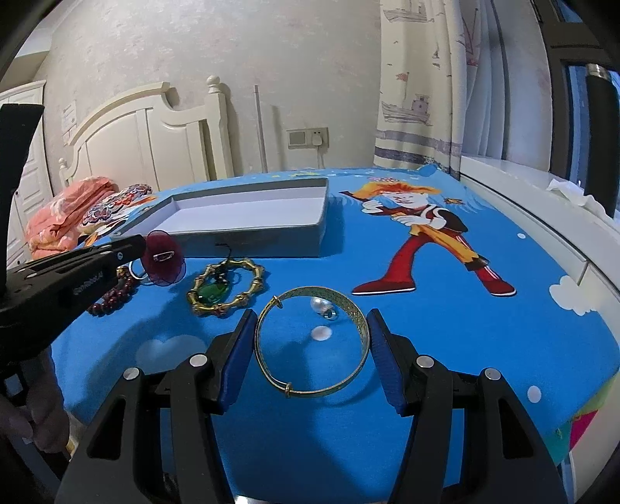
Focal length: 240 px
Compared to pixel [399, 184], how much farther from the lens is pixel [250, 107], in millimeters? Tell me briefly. Approximately 443 mm.
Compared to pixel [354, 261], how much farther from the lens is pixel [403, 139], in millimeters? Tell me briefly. Approximately 400 mm.
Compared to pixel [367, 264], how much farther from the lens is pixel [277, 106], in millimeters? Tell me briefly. Approximately 657 mm.
